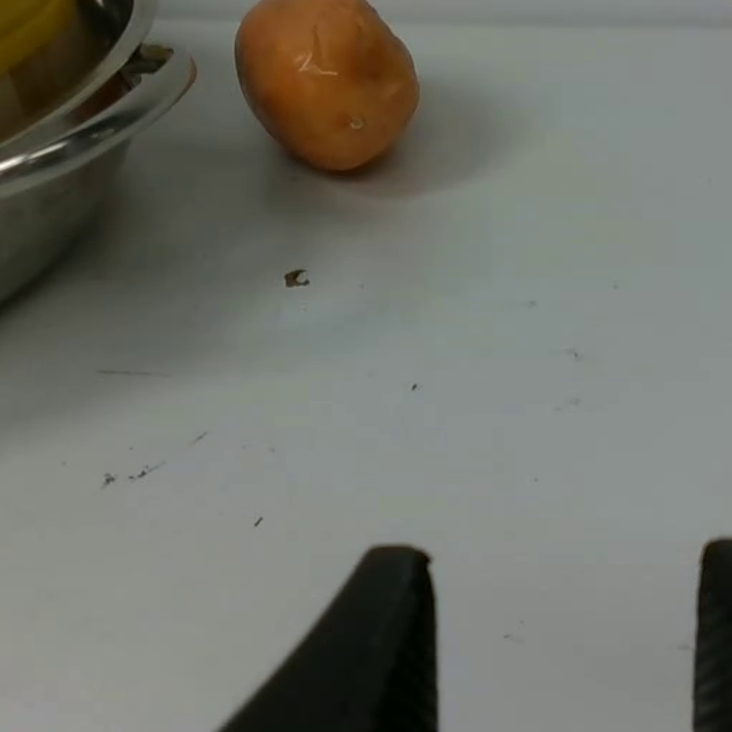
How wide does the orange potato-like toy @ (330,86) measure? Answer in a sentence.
The orange potato-like toy @ (330,86) measures 7.0 cm across.
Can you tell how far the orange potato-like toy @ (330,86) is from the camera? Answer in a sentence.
The orange potato-like toy @ (330,86) lies at roughly 44.5 cm from the camera.
